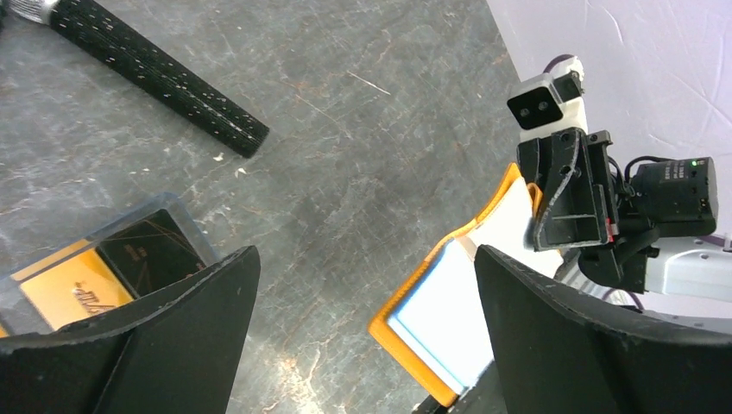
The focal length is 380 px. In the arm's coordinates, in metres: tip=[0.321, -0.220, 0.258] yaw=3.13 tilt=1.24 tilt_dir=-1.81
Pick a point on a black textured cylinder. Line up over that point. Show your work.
Black textured cylinder: at (82, 21)
Spot straight below the gripper: (227, 292)
Error right in the image ≈ -0.142 m
Error up in the image ≈ 0.205 m
Image right, in the arm's axes = (cos(yaw), sin(yaw)) = (cos(3.13), sin(3.13)) = (-1.000, 0.012)
Image up, in the arm's axes = (-sin(yaw), cos(yaw)) = (-0.012, -1.000)
Move = error right * image right + error up * image up = -0.142 * (-1.000, 0.012) + 0.205 * (-0.012, -1.000) = (0.140, -0.207) m
New position = tip + move = (0.321, -0.220) + (0.140, -0.207) = (0.461, -0.427) m
Length of the move = sqrt(0.140^2 + (-0.207)^2) = 0.250 m
Lined up before the move (within 0.02 m)? 0.250 >= 0.02, so no
